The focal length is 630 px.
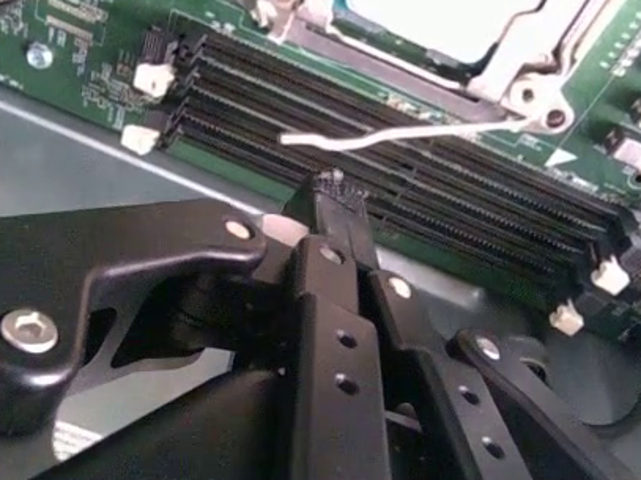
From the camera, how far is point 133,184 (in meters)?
0.19

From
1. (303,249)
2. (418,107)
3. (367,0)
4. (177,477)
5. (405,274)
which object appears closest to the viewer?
(177,477)

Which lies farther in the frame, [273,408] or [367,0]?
[367,0]

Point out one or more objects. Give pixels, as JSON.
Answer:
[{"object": "thin white wire", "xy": [389, 134]}]

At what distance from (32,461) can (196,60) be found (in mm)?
131

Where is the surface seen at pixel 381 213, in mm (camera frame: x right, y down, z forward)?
(19, -9, 202)

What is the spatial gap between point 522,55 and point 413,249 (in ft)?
0.24

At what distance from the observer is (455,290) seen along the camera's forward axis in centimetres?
21.6

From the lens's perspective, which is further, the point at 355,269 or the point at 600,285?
the point at 600,285

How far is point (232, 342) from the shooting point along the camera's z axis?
11.2 cm

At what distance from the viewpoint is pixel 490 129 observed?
17.9cm

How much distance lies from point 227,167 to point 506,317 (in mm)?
106

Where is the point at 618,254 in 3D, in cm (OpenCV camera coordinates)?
(8.4, 0.4, 18.2)

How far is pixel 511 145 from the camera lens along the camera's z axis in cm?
18.3

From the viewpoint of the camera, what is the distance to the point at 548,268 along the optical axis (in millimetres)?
204

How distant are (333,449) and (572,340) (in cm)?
17.0

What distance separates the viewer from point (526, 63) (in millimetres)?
164

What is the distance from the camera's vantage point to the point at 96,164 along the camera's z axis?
192 millimetres
